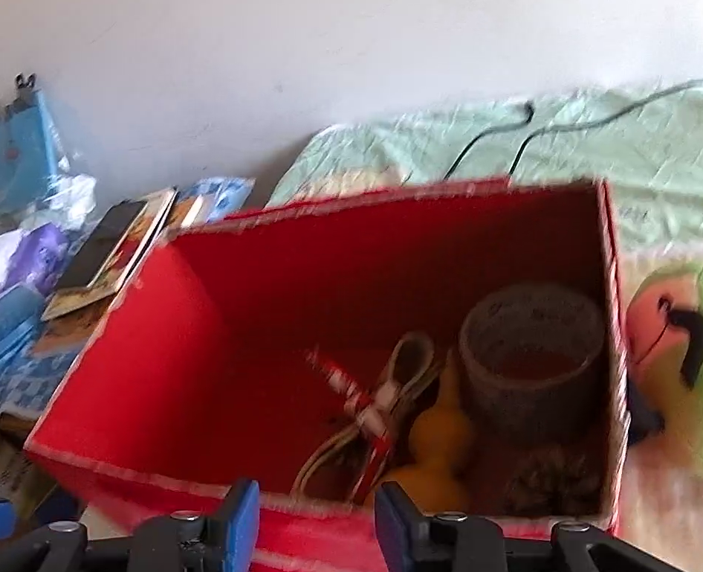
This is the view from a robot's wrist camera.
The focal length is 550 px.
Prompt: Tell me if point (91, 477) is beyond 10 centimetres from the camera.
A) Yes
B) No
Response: A

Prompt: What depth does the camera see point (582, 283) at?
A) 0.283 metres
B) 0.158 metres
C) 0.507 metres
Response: A

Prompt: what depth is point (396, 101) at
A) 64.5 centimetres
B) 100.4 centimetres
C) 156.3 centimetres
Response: A

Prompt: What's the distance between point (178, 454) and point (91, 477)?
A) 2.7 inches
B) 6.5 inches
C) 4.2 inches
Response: C

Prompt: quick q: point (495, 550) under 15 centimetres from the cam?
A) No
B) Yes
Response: B

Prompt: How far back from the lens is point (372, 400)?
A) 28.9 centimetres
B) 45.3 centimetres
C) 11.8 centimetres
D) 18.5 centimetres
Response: A

